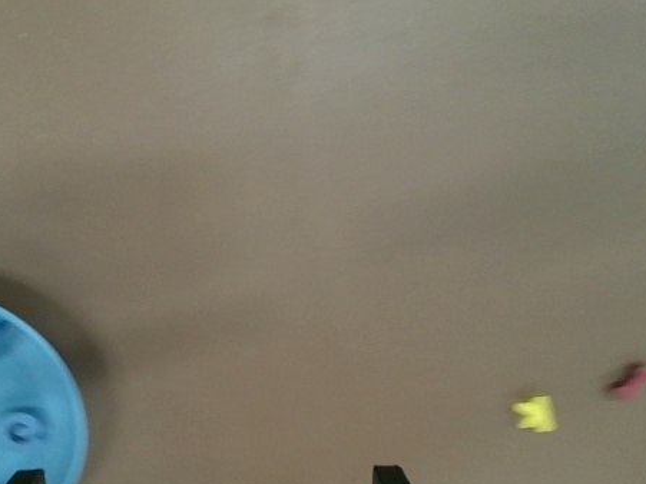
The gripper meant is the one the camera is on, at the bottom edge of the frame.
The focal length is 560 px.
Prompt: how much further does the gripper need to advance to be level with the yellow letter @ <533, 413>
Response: Around 25.5 cm to go.

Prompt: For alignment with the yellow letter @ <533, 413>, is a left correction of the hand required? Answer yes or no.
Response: No.

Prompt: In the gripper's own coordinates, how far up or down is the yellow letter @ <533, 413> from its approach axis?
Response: Shift 7.7 cm down.

